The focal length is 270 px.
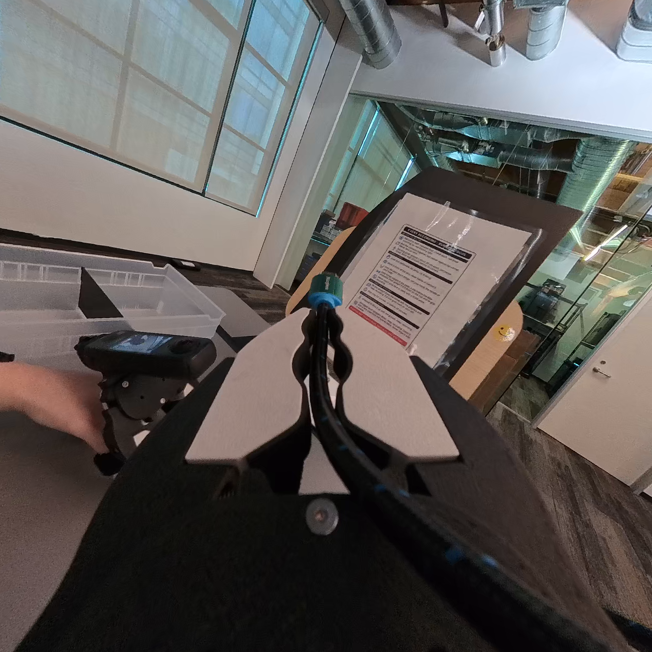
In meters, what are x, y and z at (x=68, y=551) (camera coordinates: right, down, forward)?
(-0.213, 0.186, 0.226)

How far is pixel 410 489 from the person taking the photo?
6.1cm

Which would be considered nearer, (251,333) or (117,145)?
(251,333)

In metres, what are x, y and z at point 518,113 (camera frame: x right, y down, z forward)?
(1.534, -1.694, 2.185)

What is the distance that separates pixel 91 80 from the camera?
1931 millimetres

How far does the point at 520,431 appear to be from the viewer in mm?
2942

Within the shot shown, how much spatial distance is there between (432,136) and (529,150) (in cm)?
123.7

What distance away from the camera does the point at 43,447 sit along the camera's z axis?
28.4 centimetres

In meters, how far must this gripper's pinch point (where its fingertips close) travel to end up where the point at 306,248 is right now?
3.752

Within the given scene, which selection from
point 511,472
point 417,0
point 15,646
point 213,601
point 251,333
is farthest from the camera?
point 417,0

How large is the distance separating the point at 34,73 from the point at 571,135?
432.0cm

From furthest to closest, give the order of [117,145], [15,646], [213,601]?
[117,145] → [15,646] → [213,601]

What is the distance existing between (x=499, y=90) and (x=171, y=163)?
2.890m

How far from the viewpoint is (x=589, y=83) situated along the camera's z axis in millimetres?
1941

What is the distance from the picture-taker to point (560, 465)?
8.538 feet

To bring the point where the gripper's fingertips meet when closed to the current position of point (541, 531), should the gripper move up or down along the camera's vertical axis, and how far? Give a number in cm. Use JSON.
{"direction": "down", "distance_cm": 4.6}

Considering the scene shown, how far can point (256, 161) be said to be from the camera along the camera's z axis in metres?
3.096

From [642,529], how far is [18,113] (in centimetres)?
541.8

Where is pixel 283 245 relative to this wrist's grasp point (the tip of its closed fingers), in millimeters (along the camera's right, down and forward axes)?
(-538, -1017, 3342)

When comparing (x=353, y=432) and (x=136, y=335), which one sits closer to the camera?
(x=353, y=432)

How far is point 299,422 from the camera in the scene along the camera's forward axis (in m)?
0.072

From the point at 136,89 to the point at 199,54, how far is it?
61.7 centimetres

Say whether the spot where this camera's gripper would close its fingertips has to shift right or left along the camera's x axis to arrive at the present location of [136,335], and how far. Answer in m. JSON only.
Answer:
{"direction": "left", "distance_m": 0.184}

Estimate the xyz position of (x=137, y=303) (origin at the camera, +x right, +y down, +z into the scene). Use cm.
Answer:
(-38.6, -4.7, 55.9)

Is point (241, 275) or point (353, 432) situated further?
point (241, 275)

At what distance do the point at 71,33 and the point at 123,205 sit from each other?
1.049 m

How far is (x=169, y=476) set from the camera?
6.0 centimetres
